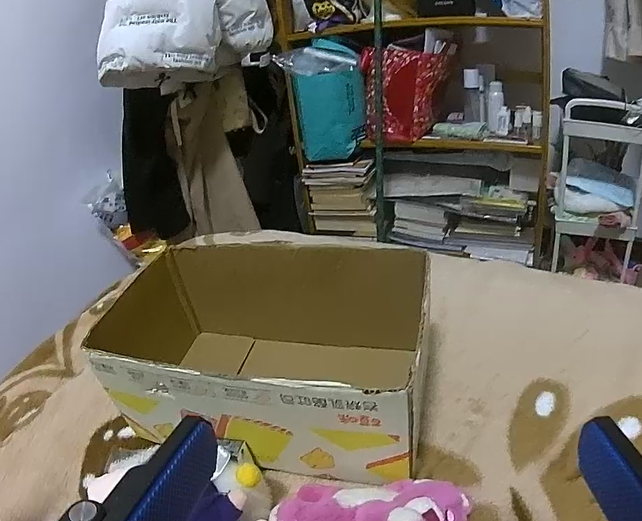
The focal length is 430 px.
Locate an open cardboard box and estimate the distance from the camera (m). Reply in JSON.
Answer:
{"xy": [275, 398], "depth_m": 0.239}

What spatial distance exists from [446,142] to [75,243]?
1.149 meters

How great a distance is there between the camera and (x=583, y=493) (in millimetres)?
226

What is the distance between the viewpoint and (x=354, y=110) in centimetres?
108.3

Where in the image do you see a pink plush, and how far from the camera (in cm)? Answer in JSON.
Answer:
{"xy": [376, 513], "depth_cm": 20.6}

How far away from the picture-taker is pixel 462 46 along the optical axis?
1087 millimetres

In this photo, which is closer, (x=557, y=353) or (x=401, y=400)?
(x=401, y=400)

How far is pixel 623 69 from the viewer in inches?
36.28

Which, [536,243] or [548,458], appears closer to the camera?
[548,458]

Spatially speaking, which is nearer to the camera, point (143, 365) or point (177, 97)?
point (143, 365)

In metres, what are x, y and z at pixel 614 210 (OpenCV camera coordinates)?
(0.632, -0.124, 0.778)

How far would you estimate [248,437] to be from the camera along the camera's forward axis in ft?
0.906

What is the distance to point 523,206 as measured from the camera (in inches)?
41.06

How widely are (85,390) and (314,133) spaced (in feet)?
2.946

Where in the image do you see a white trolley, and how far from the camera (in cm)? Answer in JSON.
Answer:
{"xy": [602, 183], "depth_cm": 83.8}

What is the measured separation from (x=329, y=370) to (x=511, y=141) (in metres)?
0.856

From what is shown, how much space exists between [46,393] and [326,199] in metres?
0.943

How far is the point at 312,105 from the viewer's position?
1080 millimetres

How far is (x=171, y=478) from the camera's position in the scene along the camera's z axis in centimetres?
8.2

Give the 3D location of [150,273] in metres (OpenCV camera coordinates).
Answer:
(-0.155, 0.009, 0.368)
